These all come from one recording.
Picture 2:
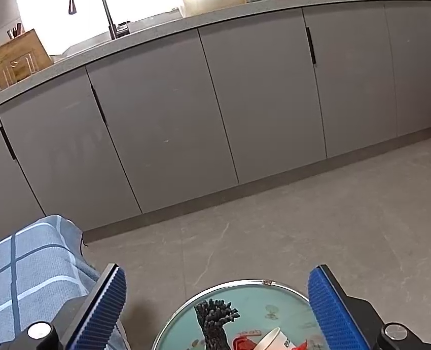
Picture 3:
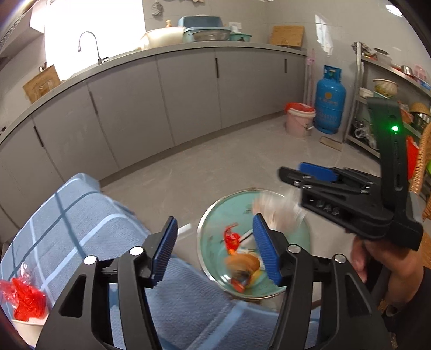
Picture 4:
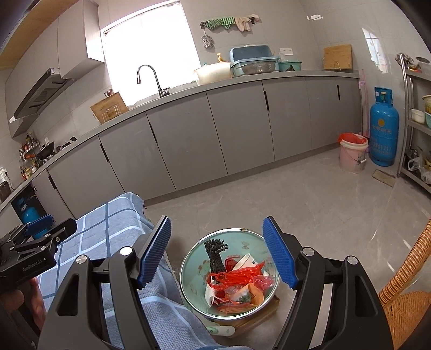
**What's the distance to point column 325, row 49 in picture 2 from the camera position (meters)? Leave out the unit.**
1.104

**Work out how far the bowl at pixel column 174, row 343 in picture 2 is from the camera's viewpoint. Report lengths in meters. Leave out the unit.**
0.364

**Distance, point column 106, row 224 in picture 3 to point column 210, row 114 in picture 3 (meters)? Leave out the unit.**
1.113

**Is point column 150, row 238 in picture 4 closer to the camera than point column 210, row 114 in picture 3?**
yes

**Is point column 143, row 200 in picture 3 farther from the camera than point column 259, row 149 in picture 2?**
no

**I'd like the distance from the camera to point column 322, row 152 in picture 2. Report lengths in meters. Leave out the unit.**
1.289

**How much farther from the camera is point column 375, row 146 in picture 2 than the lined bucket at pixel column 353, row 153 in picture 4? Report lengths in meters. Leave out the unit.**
0.429

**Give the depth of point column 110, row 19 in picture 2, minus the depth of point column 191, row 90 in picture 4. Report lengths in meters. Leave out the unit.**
0.337

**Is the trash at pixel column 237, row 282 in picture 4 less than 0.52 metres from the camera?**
yes

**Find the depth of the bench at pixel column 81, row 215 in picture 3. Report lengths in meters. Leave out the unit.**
0.209

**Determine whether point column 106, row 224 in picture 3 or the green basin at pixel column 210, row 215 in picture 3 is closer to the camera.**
point column 106, row 224 in picture 3

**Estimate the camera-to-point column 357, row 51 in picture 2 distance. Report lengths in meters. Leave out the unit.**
1.119

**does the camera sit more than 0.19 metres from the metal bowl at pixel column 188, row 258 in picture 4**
yes

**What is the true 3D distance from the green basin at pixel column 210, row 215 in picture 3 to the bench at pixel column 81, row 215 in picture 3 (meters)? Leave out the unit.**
0.238

